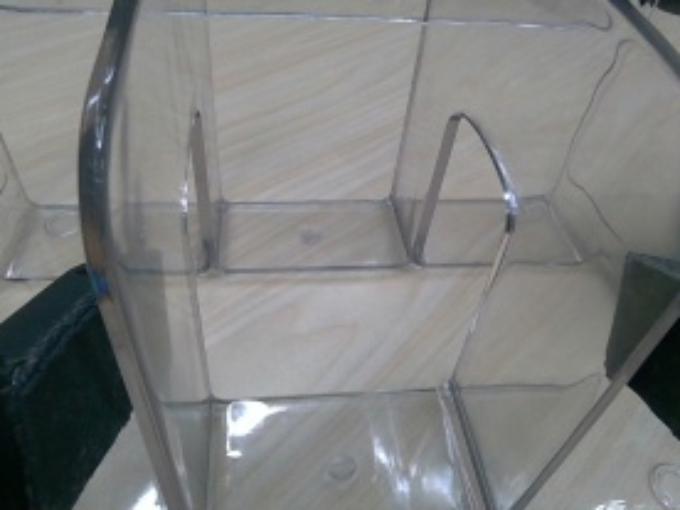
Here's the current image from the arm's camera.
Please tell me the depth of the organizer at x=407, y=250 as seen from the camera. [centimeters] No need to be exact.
That's 23 centimeters.
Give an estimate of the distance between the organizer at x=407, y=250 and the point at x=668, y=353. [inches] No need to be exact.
About 6 inches.
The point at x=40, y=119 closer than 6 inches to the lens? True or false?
False.
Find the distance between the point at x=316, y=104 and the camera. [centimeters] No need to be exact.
31 centimeters, roughly.
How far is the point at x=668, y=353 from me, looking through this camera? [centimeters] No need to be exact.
8 centimeters from the camera.
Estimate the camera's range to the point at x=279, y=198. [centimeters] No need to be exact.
25 centimeters, roughly.
